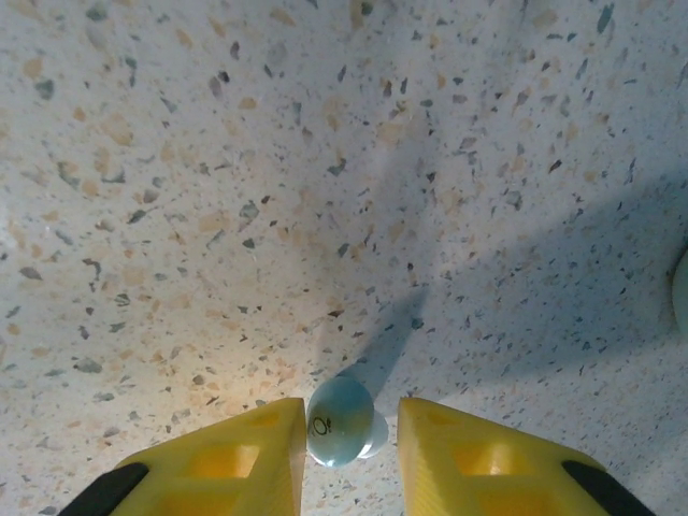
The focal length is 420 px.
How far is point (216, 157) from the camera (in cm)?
6.8
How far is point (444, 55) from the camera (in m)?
0.074
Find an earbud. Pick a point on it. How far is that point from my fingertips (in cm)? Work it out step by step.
Where the fingertips would meet: pixel (351, 418), depth ~ 9.3 cm
Earbud: pixel (341, 420), depth ~ 9.3 cm
Ahead = object depth - fingertip depth = 9.3 - 9.3 = 0.0 cm
Right of the fingertips ~ -0.2 cm
Down from the fingertips ~ 0.1 cm
Straight-line distance = sqrt(ahead**2 + right**2 + down**2) = sqrt(0.0**2 + (-0.2)**2 + 0.1**2) = 0.2 cm
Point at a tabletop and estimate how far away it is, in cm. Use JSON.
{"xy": [215, 162], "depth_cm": 6.9}
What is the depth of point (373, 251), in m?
0.088
